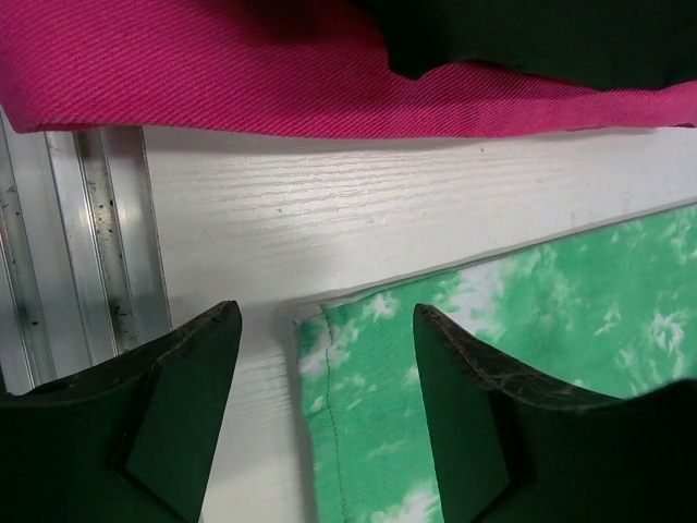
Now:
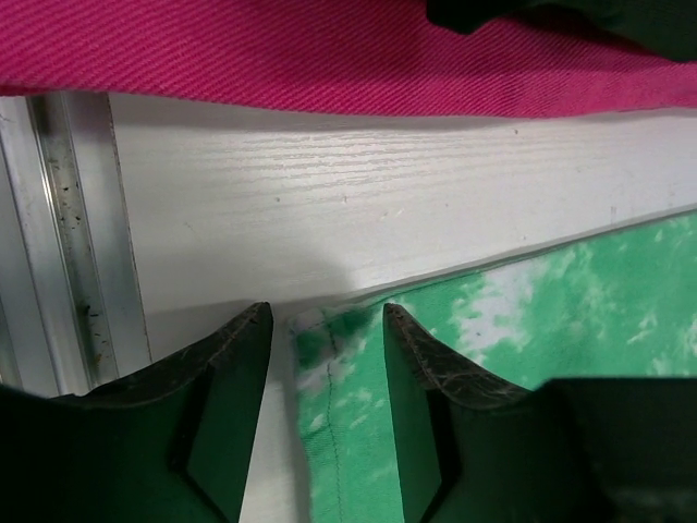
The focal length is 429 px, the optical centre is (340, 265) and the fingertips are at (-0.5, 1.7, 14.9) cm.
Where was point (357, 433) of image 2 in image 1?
[354, 414]
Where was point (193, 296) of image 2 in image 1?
[210, 294]
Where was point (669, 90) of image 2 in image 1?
[603, 113]
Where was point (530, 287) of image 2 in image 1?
[502, 283]
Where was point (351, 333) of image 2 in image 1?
[345, 324]
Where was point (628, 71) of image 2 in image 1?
[566, 98]
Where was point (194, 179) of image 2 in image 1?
[210, 194]
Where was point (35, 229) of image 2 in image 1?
[77, 239]
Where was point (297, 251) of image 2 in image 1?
[297, 254]
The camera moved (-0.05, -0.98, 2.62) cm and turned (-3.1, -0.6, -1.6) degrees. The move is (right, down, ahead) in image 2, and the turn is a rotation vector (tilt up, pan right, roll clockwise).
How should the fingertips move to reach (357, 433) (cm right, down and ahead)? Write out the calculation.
Same point in image 1: (354, 414)
Lens distortion: small
With the camera's turn undone = (354, 414) rotated by (3.1, 0.6, 1.6) degrees = (354, 389)
Disparity in y = 389 - 433 = -44 px
Pixels from centre = 389 - 265 = 124 px
Depth = (focal length × move down - pixels from centre × move ahead) / disparity = (429 × (-0.98) - 124 × 2.62) / (-44) = (-420.42 - 324.88) / (-44) = -745.3 / (-44) = 16.9 cm
Right of the camera = (x - centre x) × depth / focal length = (357 - 340) × 16.9 / 429 = 0.7 cm
Down from the camera = (y - centre y) × depth / focal length = (433 - 265) × 16.9 / 429 = 6.6 cm
From the fingertips = (right, down, depth) - fingertips = (0.7, 6.6, 16.9) - (-0.5, 1.7, 14.9) = (1.2, 4.9, 2.0) cm
Would closing now pinch that exact spot? no
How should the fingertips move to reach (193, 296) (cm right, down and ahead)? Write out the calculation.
Same point in image 1: (210, 294)
Lens distortion: small
With the camera's turn undone = (210, 294) rotated by (3.1, 0.6, 1.6) degrees = (215, 267)
Disparity in y = 267 - 296 = -29 px
Pixels from centre = 267 - 265 = 2 px
Depth = (focal length × move down - pixels from centre × move ahead) / disparity = (429 × (-0.98) - 2 × 2.62) / (-29) = (-420.42 - 5.24) / (-29) = -425.66 / (-29) = 14.7 cm
Right of the camera = (x - centre x) × depth / focal length = (193 - 340) × 14.7 / 429 = -5.0 cm
Down from the camera = (y - centre y) × depth / focal length = (296 - 265) × 14.7 / 429 = 1.1 cm
From the fingertips = (right, down, depth) - fingertips = (-5.0, 1.1, 14.7) - (-0.5, 1.7, 14.9) = (-4.5, -0.6, -0.2) cm
Would closing now pinch that exact spot? maybe
